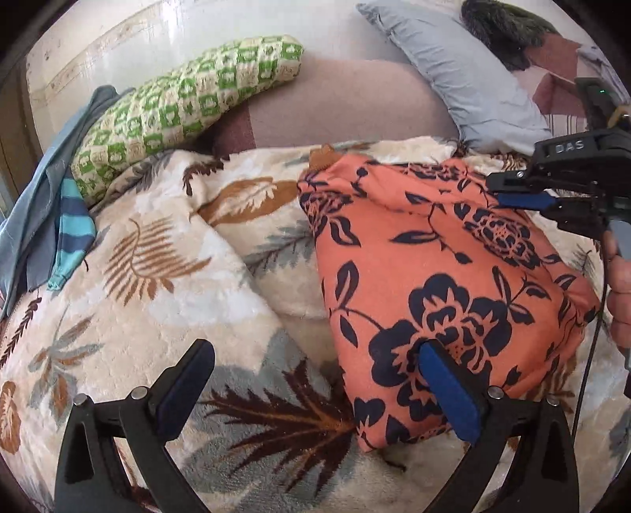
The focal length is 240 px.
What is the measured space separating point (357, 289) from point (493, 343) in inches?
3.32

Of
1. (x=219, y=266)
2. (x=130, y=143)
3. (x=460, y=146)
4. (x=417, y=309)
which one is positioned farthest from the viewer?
(x=460, y=146)

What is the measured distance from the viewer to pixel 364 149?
37.3 cm

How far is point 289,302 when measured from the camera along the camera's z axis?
0.189 m

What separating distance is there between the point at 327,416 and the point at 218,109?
473mm

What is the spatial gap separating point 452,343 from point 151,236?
1.096 feet

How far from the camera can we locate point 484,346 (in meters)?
0.100

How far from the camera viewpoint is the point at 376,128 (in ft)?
1.443

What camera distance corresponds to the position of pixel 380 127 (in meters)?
0.438

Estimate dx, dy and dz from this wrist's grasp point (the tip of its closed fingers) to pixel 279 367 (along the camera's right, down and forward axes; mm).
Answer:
(-22, 25, 13)

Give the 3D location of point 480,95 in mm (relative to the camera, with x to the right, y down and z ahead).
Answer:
(323, -344, 292)

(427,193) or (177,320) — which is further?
(427,193)

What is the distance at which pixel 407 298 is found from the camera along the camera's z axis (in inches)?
4.75

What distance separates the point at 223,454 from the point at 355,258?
148 millimetres

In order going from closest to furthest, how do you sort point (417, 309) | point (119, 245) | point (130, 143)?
1. point (417, 309)
2. point (119, 245)
3. point (130, 143)

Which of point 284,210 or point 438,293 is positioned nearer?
point 438,293

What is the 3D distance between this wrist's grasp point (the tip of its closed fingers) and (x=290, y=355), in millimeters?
27

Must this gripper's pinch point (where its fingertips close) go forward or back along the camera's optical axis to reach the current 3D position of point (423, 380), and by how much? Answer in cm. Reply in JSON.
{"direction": "back", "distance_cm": 3.2}

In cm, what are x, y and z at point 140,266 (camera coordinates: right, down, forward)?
(-19.9, -0.6, 22.5)

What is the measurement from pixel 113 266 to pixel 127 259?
2.3 cm

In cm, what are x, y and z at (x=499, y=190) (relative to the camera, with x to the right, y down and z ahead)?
(15.0, -6.6, 14.5)

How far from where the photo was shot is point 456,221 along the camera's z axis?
0.167 meters

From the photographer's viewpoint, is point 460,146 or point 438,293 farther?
point 460,146

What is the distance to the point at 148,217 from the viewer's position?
0.296 metres

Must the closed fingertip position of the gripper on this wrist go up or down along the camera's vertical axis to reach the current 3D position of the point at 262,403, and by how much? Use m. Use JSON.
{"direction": "down", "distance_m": 0.048}

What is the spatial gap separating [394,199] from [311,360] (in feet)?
0.537

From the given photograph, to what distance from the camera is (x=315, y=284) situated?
0.654 feet
